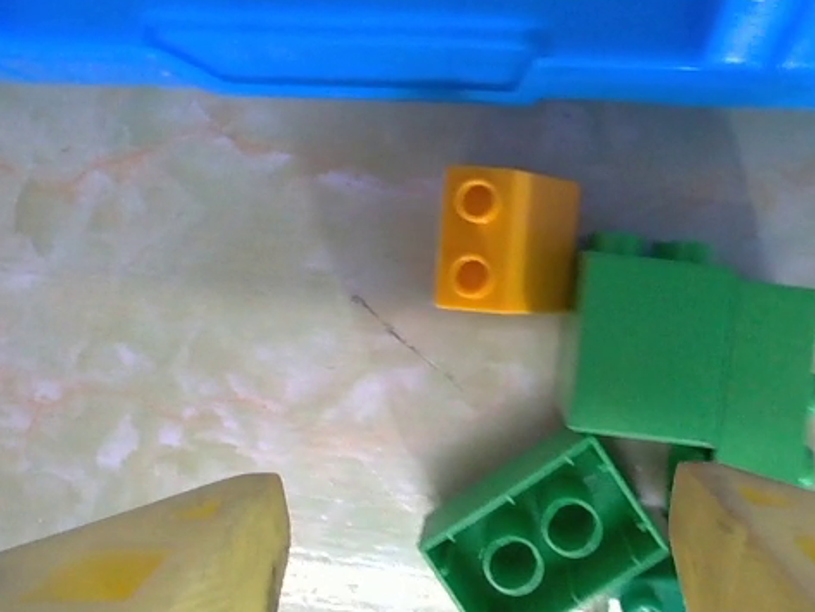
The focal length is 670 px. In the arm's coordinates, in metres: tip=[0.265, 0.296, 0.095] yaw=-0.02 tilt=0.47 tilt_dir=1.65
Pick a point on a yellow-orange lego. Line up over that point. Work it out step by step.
Yellow-orange lego: pixel (509, 219)
Where the gripper would land: (493, 389)
Gap right in the image ≈ 0.005 m
Gap up in the image ≈ 0.042 m
Image right, in the arm's axes = (cos(yaw), sin(yaw)) = (cos(-0.02), sin(-0.02)) = (1.000, -0.020)
Image up, in the arm's axes = (-sin(yaw), cos(yaw)) = (0.020, 1.000)
Move = gap right · image right + gap up · image up = 0.005 · (1.000, -0.020) + 0.042 · (0.020, 1.000) = (0.006, 0.042) m
New position = tip + move = (0.265, 0.296) + (0.006, 0.042) = (0.271, 0.338) m
Distance to move = √(0.006² + 0.042²) = 0.042 m
Lined up before the move (within 0.02 m)? 0.042 ≥ 0.02, so no
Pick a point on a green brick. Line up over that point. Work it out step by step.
Green brick: pixel (552, 530)
Where the gripper would land: (493, 389)
Gap right in the image ≈ 0.013 m
Gap up in the image ≈ -0.029 m
Image right, in the arm's axes = (cos(yaw), sin(yaw)) = (cos(-0.02), sin(-0.02)) = (1.000, -0.020)
Image up, in the arm's axes = (-sin(yaw), cos(yaw)) = (0.020, 1.000)
Move = gap right · image right + gap up · image up = 0.013 · (1.000, -0.020) + (-0.029) · (0.020, 1.000) = (0.012, -0.029) m
New position = tip + move = (0.265, 0.296) + (0.012, -0.029) = (0.277, 0.267) m
Distance to move = √(0.012² + (-0.029)²) = 0.031 m
Lined up before the move (within 0.02 m)? 0.031 ≥ 0.02, so no
